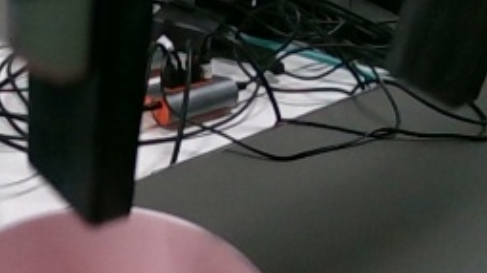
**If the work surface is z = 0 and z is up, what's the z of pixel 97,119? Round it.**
30 centimeters

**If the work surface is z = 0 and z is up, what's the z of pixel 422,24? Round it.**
29 centimeters

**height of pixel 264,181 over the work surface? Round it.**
0 centimeters

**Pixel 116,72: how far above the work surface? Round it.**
31 centimeters

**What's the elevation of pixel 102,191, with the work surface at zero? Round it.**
28 centimeters

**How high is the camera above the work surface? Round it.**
36 centimeters

